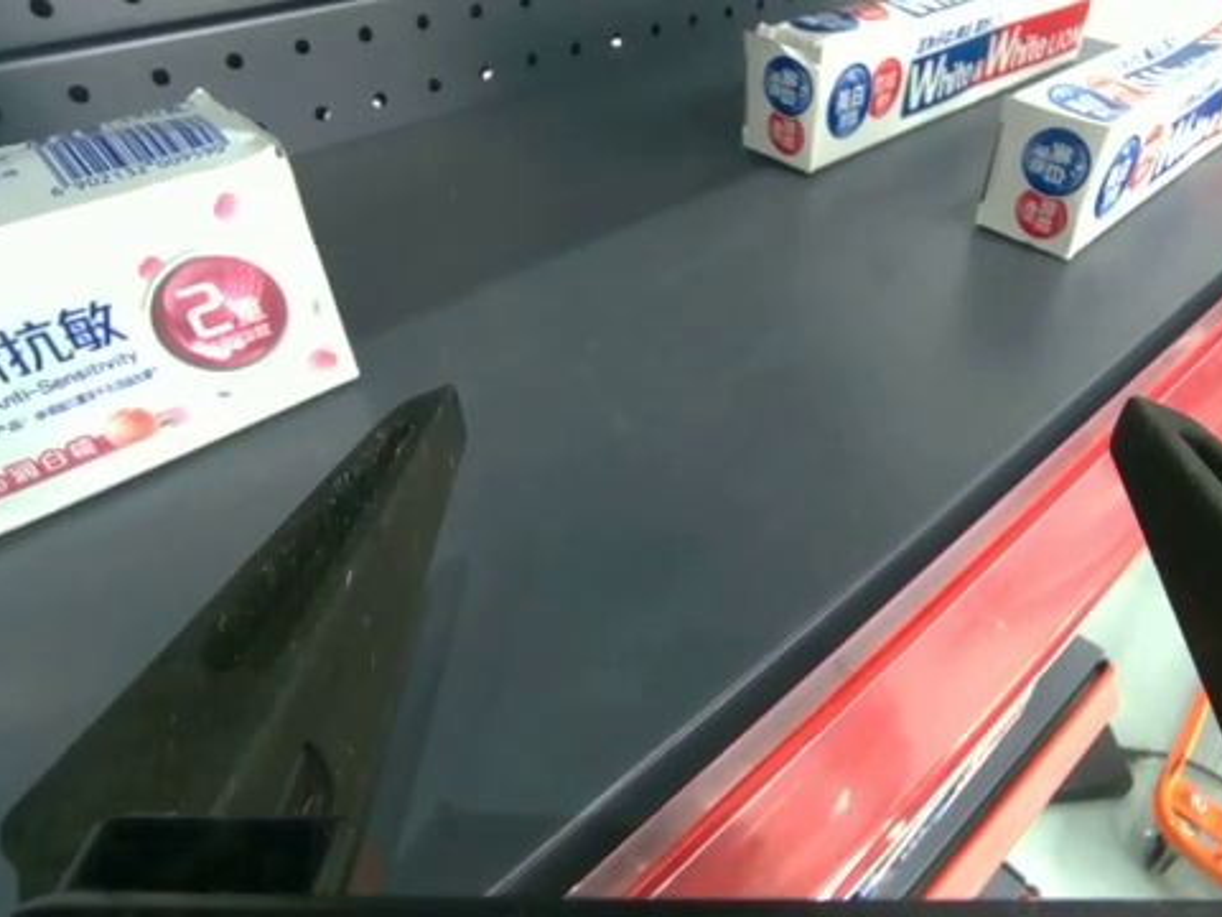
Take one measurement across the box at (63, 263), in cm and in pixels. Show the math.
Real size: about 7.9 cm
Endpoints: (24, 146), (134, 475)
Apparent size = sqrt((134 - 24)^2 + (475 - 146)^2) = 347 px
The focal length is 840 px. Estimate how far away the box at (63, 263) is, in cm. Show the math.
Depth = focal length * real size / apparent size = 840 * 7.9 / 347 = 19.1 cm
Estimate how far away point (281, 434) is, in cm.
21.7
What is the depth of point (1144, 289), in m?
0.266
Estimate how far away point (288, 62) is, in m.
0.335
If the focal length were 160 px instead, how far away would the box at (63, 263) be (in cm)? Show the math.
Depth = focal length * real size / apparent size = 160 * 7.9 / 347 = 3.6 cm
